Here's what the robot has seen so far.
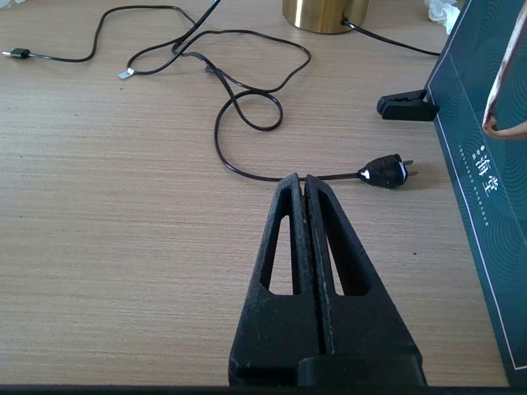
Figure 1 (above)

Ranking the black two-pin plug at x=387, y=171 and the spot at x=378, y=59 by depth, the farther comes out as the spot at x=378, y=59.
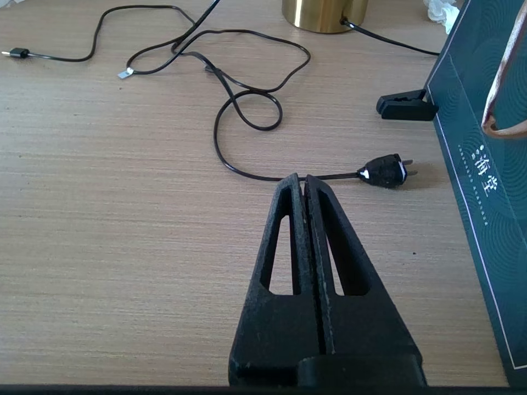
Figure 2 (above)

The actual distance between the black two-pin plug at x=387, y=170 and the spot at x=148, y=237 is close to 245 mm.
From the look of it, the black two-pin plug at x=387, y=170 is 364 mm from the camera.
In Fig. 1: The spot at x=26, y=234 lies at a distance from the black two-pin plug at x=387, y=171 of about 352 mm.
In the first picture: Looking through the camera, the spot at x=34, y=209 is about 341 mm away.
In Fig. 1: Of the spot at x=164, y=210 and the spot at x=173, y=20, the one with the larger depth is the spot at x=173, y=20.
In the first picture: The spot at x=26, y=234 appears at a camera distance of 325 mm.
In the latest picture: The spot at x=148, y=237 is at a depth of 327 mm.
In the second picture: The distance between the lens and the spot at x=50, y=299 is 293 mm.
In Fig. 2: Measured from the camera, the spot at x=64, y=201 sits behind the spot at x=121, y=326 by 64 mm.
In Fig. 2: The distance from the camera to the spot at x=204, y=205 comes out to 348 mm.
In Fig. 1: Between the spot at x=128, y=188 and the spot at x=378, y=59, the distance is 374 mm.
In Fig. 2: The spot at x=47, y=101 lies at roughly 421 mm from the camera.
